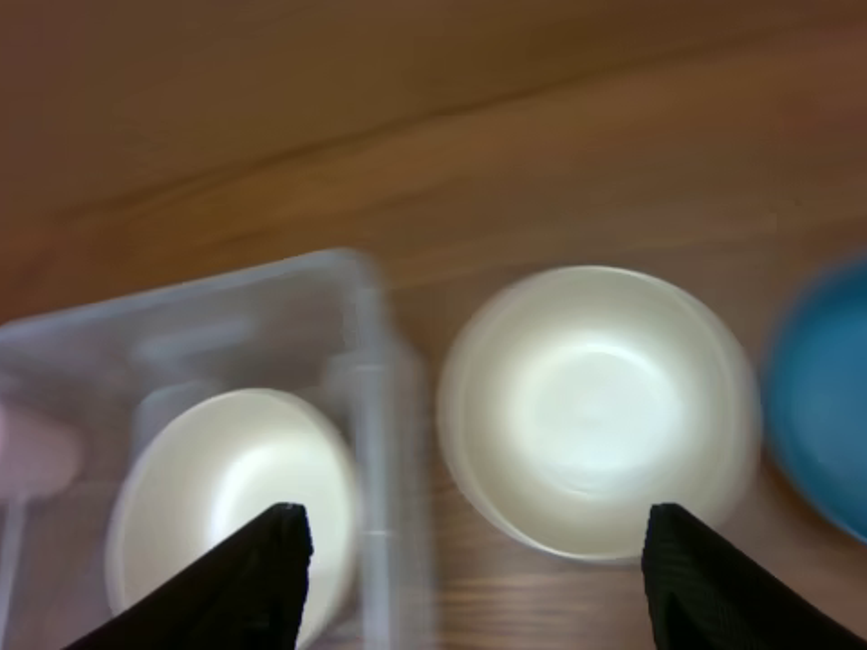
Compared with the fingertips, the container near 277,325 sits off to the side by 12.9 cm to the left.
The forward distance from the fingertips along the gripper's pointing direction to the container near 277,325 is 28.4 cm.
